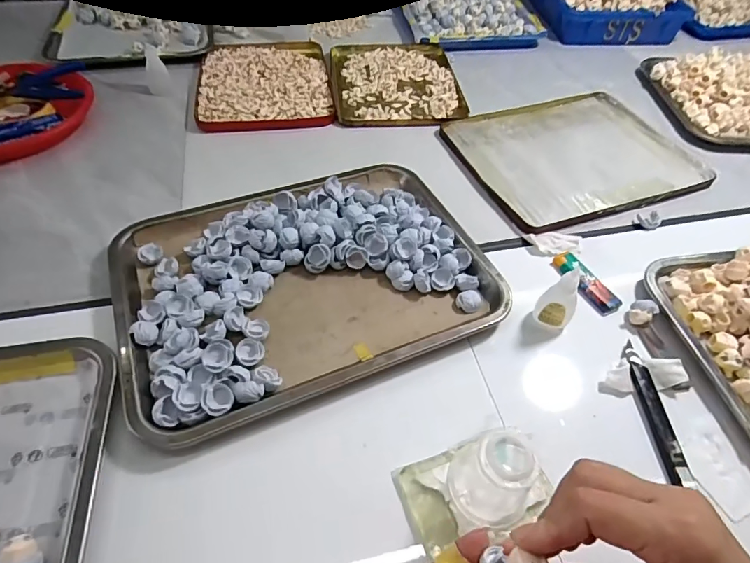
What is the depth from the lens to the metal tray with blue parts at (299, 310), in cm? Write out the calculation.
Edges: (124, 415), (498, 270)
True size parallel to the image plane ≈ 40.4 cm
Size in the image = √((498 - 124)² + (415 - 270)²) = 401 px
Focal length ≈ 450 px
Distance = focal length · true size / size in the image = 450 · 40.4 / 401 = 45.3 cm
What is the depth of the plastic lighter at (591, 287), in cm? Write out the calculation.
Edges: (556, 255), (614, 311)
True size parallel to the image plane ≈ 8.6 cm
Size in the image = √((614 - 556)² + (311 - 255)²) = 81 px
Distance = focal length · true size / size in the image = 450 · 8.6 / 81 = 47.8 cm
